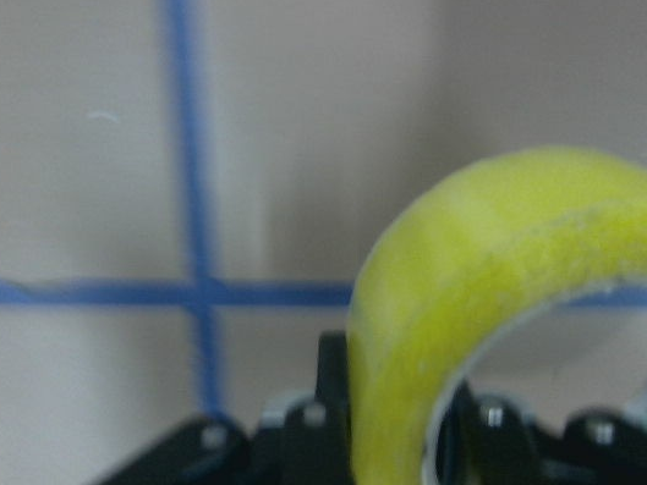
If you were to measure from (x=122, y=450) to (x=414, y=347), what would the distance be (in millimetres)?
155

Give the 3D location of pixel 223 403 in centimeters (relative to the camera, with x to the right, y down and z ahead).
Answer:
(-3.8, 6.1, 21.8)

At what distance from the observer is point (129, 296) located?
0.21 m

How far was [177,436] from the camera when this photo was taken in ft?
0.36

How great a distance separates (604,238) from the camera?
102mm

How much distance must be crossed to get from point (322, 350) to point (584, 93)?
12.1cm

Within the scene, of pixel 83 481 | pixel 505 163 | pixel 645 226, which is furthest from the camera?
pixel 83 481

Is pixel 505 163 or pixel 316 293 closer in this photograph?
pixel 505 163

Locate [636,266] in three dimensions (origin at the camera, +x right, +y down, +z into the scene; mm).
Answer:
(58, 5, 103)

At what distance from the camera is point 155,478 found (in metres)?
0.10

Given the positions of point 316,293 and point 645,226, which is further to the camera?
point 316,293

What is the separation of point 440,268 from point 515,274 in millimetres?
16

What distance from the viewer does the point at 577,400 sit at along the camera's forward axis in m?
0.22

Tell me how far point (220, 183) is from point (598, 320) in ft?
0.48

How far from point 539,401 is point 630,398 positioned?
3.6 cm

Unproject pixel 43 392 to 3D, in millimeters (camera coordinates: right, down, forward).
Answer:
(-103, 55, 214)

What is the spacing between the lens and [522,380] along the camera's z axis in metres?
0.21

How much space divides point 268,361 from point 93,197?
84mm

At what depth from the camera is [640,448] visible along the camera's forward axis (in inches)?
3.93

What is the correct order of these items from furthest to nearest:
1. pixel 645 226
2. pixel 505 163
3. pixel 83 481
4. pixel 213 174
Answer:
pixel 83 481
pixel 213 174
pixel 505 163
pixel 645 226

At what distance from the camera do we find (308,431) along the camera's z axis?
10.7 centimetres

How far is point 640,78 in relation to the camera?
185 millimetres

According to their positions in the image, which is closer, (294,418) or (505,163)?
(294,418)
